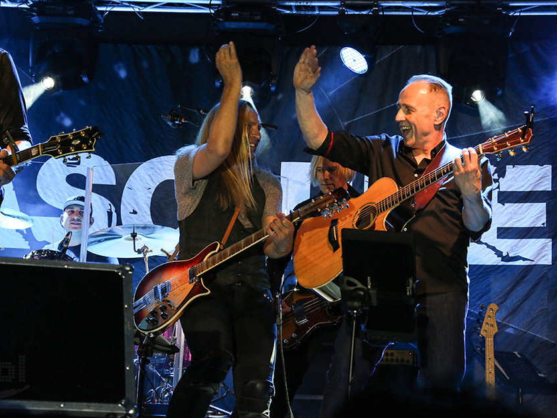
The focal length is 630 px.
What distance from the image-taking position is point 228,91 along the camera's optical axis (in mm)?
3910

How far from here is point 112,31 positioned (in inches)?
280

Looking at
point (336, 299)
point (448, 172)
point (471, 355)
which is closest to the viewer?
point (448, 172)

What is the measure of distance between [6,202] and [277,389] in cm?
389

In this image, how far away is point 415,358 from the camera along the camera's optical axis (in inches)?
181

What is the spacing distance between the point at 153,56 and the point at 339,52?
6.88 feet

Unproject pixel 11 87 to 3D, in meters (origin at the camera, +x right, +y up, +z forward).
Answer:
(-1.64, 0.75, 3.84)

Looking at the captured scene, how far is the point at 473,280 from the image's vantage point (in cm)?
661

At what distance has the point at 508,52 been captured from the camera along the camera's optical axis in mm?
6601

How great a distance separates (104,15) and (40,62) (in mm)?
861

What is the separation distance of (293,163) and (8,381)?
16.1 feet

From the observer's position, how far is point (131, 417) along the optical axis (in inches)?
91.9

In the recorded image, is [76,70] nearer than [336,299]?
No

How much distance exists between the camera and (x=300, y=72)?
3.94 metres

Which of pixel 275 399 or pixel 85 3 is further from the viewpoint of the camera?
pixel 85 3

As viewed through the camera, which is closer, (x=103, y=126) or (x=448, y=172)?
(x=448, y=172)

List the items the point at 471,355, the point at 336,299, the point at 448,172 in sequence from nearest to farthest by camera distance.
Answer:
1. the point at 448,172
2. the point at 336,299
3. the point at 471,355

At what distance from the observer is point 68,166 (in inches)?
270

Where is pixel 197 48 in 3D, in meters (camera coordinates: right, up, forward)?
(-0.92, 1.81, 7.11)

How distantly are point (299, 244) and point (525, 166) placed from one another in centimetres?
359

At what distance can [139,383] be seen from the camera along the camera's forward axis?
15.8 ft

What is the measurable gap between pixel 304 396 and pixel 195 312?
2849 mm

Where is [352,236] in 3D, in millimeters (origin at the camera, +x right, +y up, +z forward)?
(402, -151, 3406)
